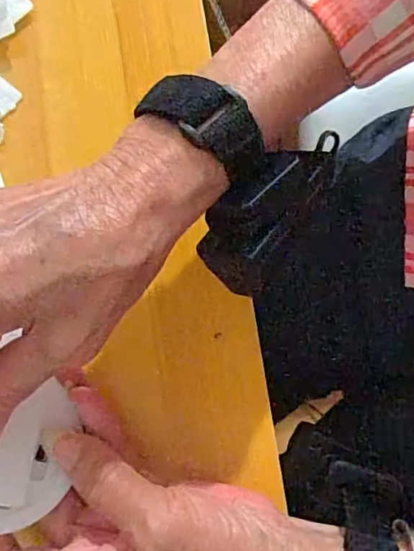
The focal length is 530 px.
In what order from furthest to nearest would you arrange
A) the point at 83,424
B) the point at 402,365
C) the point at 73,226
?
the point at 402,365 > the point at 83,424 > the point at 73,226

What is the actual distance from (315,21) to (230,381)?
0.174 m

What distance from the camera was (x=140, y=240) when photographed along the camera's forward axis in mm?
189

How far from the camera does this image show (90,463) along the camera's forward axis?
22.5 centimetres

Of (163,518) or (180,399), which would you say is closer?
(163,518)

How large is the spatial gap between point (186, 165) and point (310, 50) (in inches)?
2.75

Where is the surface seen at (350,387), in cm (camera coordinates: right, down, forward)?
(7.9, 6.2, 30.0)

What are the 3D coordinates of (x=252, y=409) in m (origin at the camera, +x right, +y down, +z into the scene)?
(0.023, 0.069, 0.277)

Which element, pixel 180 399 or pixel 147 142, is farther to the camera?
pixel 180 399

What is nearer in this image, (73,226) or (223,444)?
(73,226)

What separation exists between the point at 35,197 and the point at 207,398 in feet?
0.455

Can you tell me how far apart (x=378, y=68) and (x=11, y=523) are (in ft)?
0.809

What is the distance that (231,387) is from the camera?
278 mm

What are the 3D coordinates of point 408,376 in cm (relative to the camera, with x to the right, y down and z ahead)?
(11.4, 5.7, 30.6)

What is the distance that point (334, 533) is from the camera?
0.800 ft

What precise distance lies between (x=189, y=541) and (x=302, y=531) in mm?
58

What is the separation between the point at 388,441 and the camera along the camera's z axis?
11.54 inches

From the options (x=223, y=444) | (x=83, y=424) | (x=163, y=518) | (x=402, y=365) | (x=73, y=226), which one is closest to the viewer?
(x=73, y=226)

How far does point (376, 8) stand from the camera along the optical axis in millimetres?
210

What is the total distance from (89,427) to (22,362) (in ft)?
0.199

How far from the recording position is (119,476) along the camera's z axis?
21.8 cm

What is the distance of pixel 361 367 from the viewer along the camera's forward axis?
30.4 cm

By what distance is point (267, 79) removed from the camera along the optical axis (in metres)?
0.205
